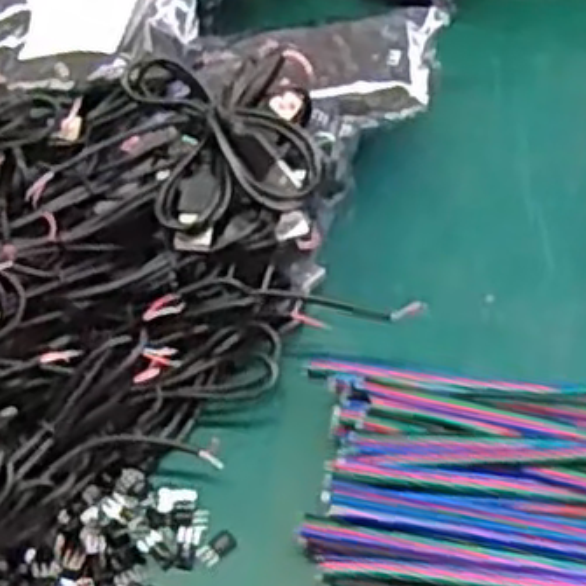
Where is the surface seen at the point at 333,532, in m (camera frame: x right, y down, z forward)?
(0.012, 0.070, 0.359)

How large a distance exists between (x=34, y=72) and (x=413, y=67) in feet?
0.530

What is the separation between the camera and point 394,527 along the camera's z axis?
1.171 feet

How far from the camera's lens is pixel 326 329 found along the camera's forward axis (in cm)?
41.1

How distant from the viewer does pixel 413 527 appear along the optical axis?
357mm

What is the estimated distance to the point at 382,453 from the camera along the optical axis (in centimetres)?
36.7

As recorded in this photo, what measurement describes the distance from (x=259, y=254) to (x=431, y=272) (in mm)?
63

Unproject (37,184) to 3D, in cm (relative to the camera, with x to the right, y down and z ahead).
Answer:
(-9.0, -3.8, 40.9)

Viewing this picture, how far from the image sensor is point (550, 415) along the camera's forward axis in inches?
14.63

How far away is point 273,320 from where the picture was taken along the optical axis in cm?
40.4

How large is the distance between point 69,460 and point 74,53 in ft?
0.642

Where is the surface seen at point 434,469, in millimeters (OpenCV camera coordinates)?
(42, 52, 362)

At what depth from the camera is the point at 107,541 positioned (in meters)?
0.365

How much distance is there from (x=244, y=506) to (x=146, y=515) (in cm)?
3.0

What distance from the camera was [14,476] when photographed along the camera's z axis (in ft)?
1.189

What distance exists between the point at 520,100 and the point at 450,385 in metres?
0.146

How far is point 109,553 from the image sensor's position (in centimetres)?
36.3

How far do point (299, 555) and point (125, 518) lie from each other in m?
0.055
